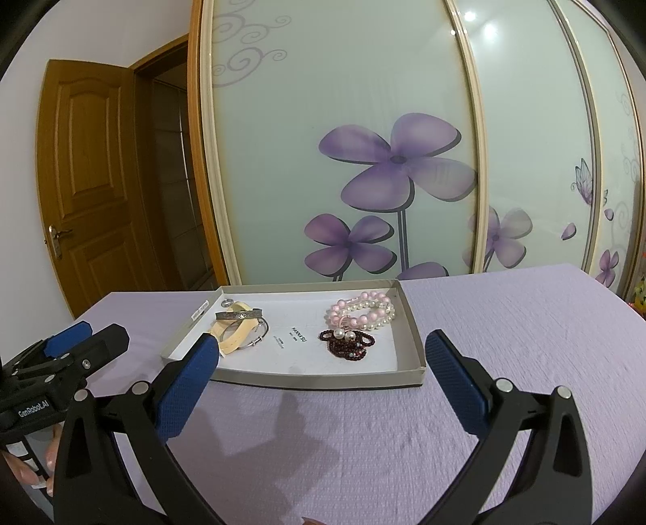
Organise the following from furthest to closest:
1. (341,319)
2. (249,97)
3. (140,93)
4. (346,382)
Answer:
(140,93) > (249,97) > (341,319) > (346,382)

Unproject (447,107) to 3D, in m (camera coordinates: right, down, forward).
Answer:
(0.364, -0.452, 0.557)

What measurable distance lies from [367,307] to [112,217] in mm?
1544

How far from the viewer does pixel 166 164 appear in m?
1.690

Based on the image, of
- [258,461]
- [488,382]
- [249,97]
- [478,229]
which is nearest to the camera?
[488,382]

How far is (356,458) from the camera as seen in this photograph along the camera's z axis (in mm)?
147

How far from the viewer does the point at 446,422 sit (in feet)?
0.530

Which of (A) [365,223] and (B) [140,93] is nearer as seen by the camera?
(A) [365,223]

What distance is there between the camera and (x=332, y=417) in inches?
7.45

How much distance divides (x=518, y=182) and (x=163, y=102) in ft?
8.174

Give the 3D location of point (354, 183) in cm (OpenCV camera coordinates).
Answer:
(9.0, -22.1, 67.2)

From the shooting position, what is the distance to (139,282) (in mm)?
1322

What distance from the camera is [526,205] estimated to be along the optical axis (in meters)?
0.658

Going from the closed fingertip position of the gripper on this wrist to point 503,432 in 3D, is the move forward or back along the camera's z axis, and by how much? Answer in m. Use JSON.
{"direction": "back", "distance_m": 0.089}

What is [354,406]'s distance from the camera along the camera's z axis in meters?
0.199

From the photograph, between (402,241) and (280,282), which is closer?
(402,241)

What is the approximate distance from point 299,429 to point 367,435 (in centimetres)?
5.8

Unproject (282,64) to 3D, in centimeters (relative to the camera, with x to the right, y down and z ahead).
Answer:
(-11.6, -57.3, 54.4)

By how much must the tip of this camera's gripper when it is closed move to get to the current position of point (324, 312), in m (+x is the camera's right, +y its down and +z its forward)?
(0.001, 0.035, 0.223)

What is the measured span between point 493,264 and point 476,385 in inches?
35.70

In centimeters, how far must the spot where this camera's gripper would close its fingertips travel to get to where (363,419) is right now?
11.9

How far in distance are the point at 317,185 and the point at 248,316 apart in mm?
481

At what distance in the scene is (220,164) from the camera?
67.0 centimetres

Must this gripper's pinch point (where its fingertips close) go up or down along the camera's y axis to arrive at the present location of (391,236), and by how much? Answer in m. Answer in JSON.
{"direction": "up", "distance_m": 0.113}

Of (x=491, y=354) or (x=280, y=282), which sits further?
(x=280, y=282)

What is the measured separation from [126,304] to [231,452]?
1.482 feet

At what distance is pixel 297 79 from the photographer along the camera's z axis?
1.848ft
